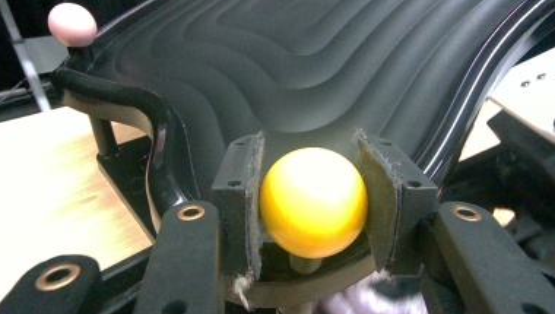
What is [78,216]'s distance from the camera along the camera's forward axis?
25.6 centimetres

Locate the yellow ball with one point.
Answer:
(311, 200)

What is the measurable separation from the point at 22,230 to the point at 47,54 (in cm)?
146.9

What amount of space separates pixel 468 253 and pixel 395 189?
0.020 metres

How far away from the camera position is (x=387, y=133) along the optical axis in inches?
5.93

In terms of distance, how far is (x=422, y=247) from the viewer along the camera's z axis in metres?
0.073

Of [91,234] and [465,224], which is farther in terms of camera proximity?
[91,234]

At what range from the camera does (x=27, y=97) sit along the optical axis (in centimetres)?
162.0

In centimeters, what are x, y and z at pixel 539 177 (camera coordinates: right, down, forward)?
(13.0, 1.0, 15.4)

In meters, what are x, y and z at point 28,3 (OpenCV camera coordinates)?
(-1.099, -0.677, 1.389)

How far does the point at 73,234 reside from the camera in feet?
0.793

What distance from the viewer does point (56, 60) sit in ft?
4.605

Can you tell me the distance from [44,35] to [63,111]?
128.3 centimetres

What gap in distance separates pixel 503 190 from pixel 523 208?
16 millimetres

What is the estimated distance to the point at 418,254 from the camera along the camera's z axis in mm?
75

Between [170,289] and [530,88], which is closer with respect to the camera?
[170,289]

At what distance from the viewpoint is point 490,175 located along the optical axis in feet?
0.612

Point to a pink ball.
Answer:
(73,24)

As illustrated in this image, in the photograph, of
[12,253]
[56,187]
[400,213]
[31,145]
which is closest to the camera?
[400,213]
